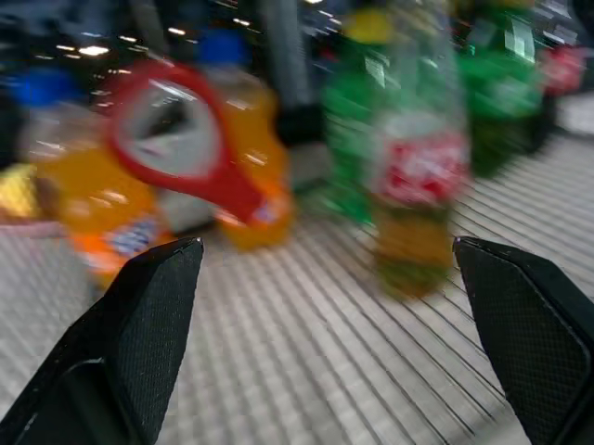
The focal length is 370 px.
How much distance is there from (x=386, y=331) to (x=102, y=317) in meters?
0.178

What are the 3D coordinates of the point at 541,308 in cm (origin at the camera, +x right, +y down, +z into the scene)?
(4.4, 1.6, 6.6)

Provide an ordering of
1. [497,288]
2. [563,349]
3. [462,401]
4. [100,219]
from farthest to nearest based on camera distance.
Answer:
1. [100,219]
2. [462,401]
3. [497,288]
4. [563,349]

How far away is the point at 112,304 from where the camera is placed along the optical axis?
6.6 cm

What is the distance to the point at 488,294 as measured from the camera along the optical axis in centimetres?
8.5

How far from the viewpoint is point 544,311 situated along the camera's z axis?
0.065 m

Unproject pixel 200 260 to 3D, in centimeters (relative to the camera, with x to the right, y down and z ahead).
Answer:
(-2.6, 1.0, 10.1)

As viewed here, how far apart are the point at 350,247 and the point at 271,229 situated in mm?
62

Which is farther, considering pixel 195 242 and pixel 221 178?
pixel 221 178

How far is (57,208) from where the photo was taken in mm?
225

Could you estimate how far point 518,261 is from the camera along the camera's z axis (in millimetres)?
75

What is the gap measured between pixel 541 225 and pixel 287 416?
0.723 feet

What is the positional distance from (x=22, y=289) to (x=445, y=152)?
1.084 ft

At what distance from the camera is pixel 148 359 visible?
0.222 ft

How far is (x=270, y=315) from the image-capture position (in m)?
0.237

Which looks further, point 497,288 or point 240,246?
point 240,246

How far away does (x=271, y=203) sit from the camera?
0.275m

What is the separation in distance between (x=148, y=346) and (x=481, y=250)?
77 mm

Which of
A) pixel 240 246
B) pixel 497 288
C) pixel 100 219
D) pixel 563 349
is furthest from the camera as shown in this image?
pixel 240 246

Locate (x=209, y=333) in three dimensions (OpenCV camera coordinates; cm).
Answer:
(-5.5, 7.0, 23.3)

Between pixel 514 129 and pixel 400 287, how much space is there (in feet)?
0.612

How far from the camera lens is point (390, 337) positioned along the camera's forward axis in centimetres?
20.8
